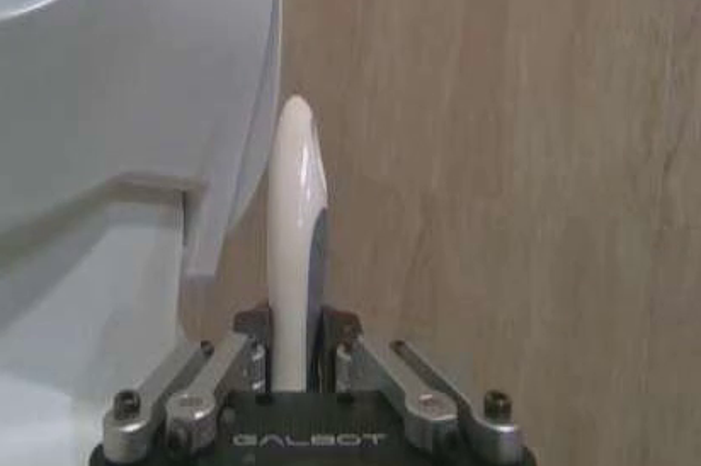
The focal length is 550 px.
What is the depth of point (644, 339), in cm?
45.1
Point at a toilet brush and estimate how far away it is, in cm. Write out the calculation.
Location: (296, 233)
Endpoints: (267, 243), (325, 243)
Span in the image = 325 − 267 = 58 px
True span ≈ 2.1 cm
Distance = focal length × true span / span in the image = 550 × 2.1 / 58 = 19.9 cm
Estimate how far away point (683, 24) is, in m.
0.454
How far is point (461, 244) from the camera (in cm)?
55.3
